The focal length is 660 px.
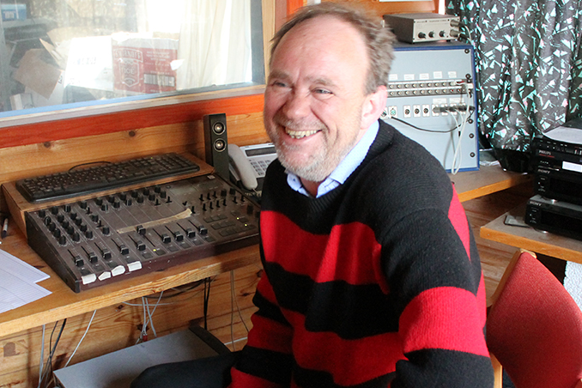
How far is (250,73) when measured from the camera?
2.30m

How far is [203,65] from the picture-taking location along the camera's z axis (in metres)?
2.17

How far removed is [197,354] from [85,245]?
512mm

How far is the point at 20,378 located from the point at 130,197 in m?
0.75

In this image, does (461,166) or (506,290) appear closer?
(506,290)

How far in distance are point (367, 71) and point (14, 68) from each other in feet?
3.71

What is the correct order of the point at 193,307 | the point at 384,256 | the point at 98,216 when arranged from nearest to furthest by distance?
the point at 384,256
the point at 98,216
the point at 193,307

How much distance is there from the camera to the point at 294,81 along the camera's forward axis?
1.28m

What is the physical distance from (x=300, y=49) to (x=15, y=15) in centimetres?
103

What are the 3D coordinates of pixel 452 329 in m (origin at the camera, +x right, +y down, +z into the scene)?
(0.24, 0.21, 1.01)

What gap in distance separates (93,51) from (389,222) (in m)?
1.25

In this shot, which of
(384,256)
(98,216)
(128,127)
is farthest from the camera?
(128,127)

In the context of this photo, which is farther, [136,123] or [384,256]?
[136,123]

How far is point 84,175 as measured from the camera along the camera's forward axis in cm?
176

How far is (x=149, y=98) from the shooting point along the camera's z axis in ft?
6.71

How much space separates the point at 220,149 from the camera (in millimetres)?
1980

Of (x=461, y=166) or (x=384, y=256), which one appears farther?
(x=461, y=166)

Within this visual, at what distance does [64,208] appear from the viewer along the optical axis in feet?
5.33

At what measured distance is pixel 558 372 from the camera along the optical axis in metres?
1.11

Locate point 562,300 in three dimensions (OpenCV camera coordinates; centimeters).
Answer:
(50, 20, 124)

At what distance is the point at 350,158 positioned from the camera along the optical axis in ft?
4.11

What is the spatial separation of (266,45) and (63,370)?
1.24 m

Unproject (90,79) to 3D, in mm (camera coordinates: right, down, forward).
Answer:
(-612, -350, 1987)
